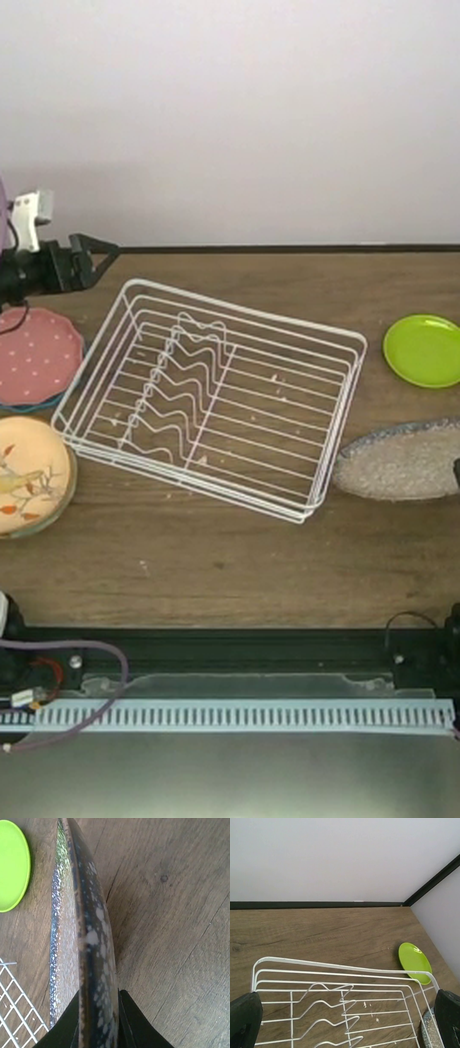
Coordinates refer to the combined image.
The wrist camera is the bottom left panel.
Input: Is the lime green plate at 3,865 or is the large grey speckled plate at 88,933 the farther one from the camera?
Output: the lime green plate
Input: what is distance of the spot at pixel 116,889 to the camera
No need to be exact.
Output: 23 centimeters
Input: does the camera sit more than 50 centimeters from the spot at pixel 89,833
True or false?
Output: false
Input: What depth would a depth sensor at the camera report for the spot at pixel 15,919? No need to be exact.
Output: 33 centimeters
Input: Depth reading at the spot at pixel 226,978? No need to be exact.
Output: 19 centimeters
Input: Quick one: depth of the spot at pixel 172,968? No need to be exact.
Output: 21 centimeters
